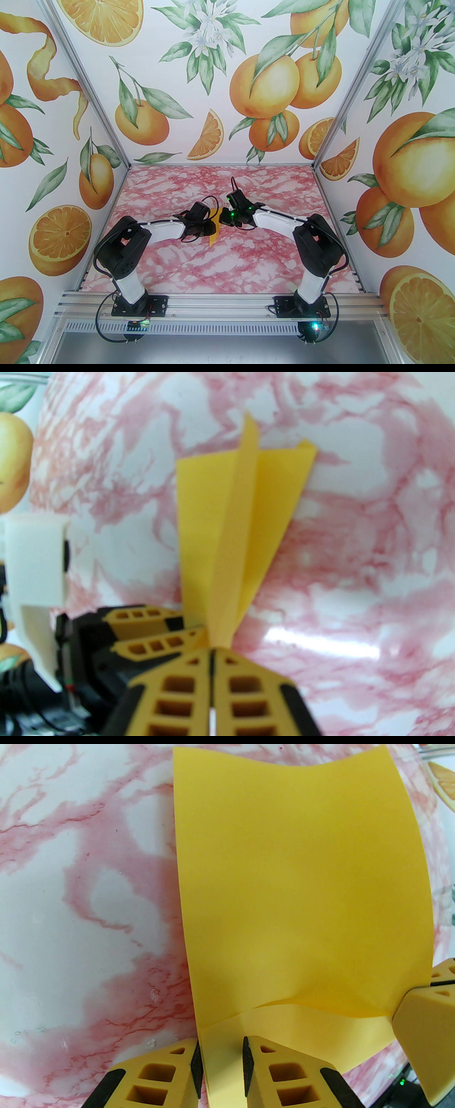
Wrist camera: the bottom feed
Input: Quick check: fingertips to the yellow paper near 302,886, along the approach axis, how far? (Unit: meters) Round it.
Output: 0.03 m.
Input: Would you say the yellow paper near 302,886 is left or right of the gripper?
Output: Right.
